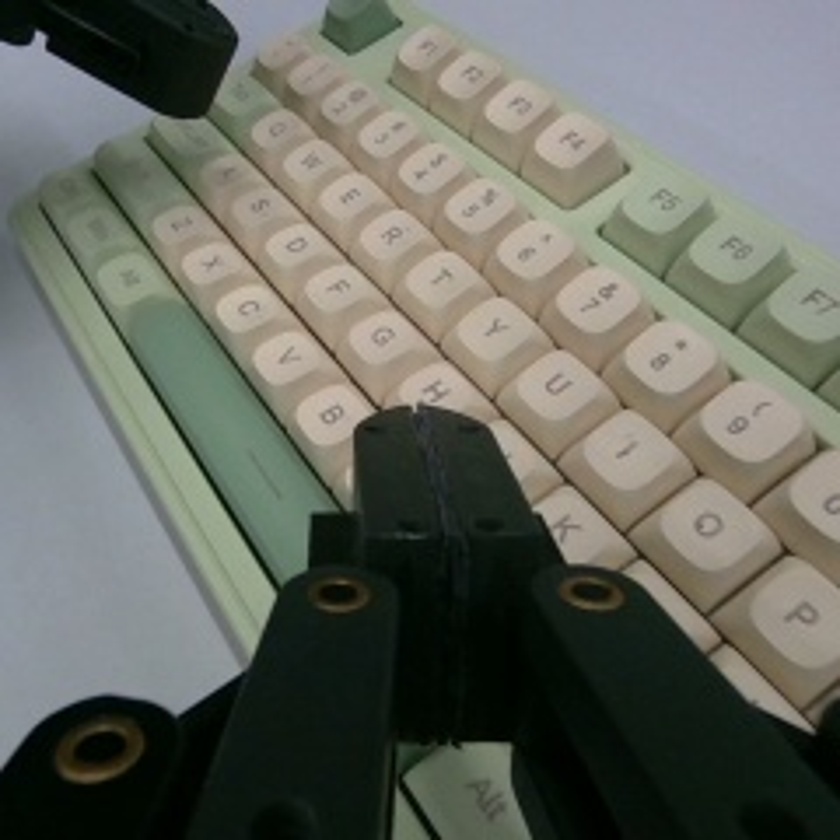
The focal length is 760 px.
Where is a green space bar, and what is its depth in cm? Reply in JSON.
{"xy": [271, 488], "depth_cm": 15.0}
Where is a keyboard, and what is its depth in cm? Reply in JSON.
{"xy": [404, 236], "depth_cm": 17.8}
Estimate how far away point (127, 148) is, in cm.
22.1
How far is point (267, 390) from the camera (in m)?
0.164
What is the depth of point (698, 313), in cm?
15.4
